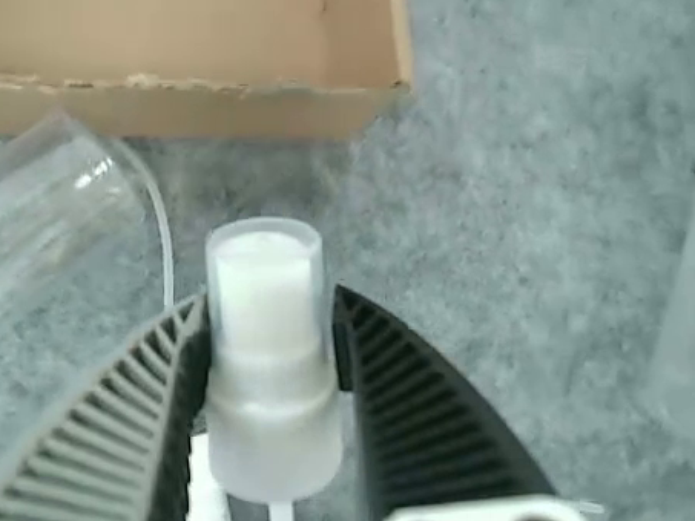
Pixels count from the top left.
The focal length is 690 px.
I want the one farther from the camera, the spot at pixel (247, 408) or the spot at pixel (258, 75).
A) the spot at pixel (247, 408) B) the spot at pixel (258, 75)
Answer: B
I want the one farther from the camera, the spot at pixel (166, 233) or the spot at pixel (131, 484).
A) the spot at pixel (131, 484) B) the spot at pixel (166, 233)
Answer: B
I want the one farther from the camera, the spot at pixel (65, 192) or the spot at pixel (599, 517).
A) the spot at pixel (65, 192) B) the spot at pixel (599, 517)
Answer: B
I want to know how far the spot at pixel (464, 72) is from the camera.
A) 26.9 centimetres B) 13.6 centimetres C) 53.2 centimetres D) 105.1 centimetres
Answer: A
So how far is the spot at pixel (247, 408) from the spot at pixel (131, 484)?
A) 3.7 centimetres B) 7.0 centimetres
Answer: A
